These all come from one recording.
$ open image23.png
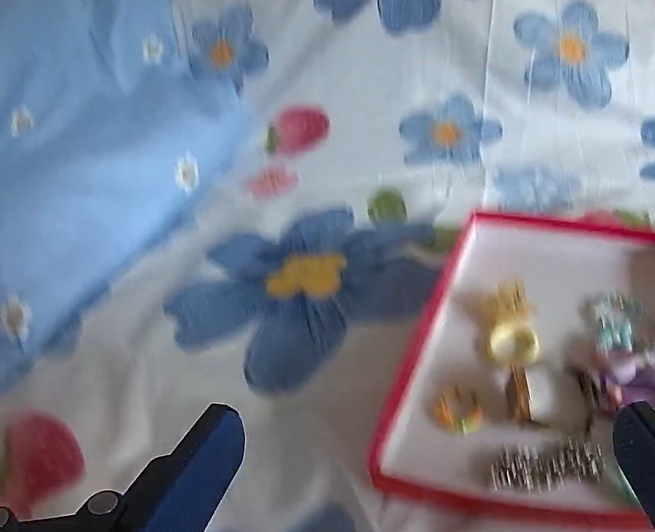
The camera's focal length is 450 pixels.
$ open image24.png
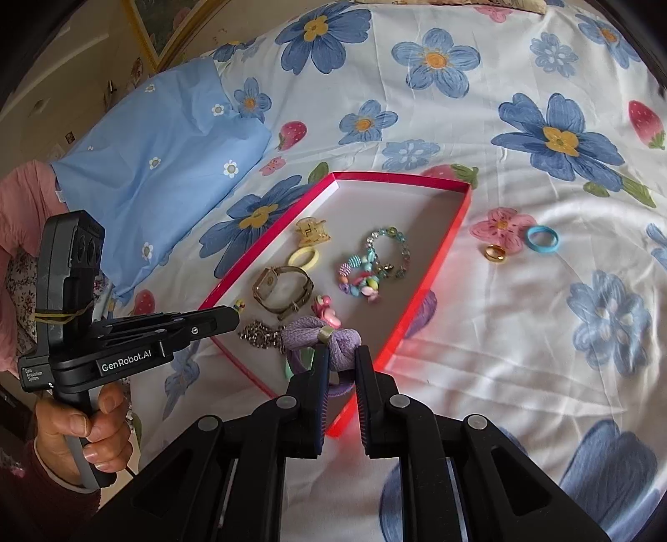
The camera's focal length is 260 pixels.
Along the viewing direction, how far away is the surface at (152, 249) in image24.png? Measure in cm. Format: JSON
{"estimate_cm": 49.4}
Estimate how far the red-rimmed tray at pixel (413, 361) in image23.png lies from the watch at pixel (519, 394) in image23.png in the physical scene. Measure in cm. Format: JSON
{"estimate_cm": 8.1}
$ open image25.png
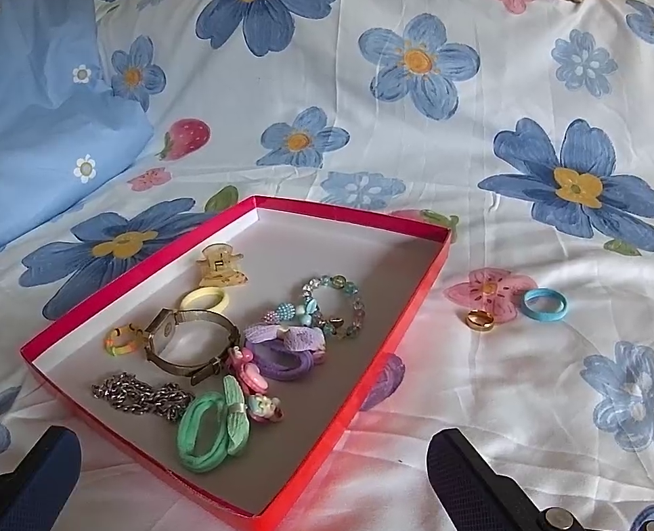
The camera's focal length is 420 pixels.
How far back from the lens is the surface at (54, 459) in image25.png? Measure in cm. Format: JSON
{"estimate_cm": 7.3}
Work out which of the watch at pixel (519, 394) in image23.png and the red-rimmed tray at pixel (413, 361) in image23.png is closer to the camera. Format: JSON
{"estimate": "watch"}
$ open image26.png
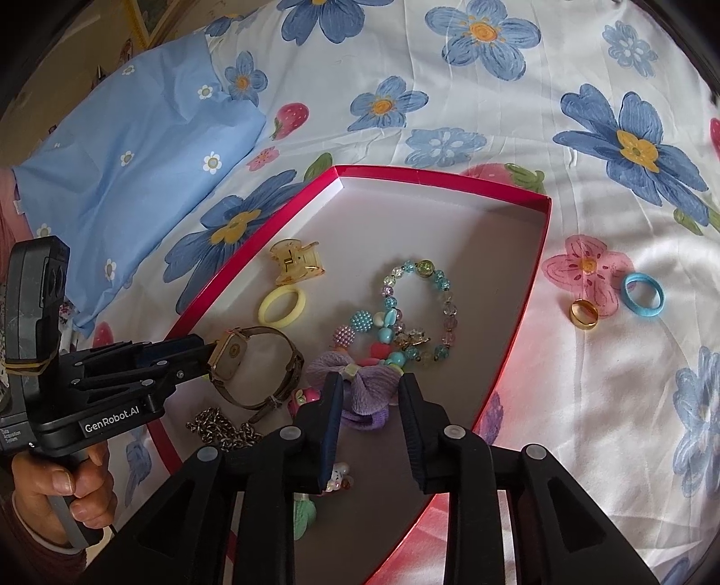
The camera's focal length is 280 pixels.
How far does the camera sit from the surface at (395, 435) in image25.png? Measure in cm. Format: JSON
{"estimate_cm": 19.6}
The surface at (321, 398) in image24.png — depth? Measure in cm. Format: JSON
{"estimate_cm": 8.0}
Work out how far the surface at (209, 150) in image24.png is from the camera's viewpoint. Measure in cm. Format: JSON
{"estimate_cm": 58.3}
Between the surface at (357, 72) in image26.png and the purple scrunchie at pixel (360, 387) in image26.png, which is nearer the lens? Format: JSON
{"estimate": "purple scrunchie at pixel (360, 387) in image26.png"}
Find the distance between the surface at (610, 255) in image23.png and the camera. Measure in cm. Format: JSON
{"estimate_cm": 38.7}
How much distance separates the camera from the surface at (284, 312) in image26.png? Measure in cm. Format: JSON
{"estimate_cm": 18.8}
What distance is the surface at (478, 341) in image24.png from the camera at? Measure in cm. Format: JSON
{"estimate_cm": 16.4}
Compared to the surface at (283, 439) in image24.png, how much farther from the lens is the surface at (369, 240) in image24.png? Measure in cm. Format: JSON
{"estimate_cm": 20.5}
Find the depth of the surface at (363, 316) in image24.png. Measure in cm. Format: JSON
{"estimate_cm": 21.5}
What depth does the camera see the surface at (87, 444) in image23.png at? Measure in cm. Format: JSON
{"estimate_cm": 33.8}
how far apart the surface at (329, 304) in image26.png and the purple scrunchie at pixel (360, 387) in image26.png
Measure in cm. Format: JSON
{"estimate_cm": 7.4}
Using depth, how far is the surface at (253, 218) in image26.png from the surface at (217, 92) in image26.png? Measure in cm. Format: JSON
{"estimate_cm": 55.9}
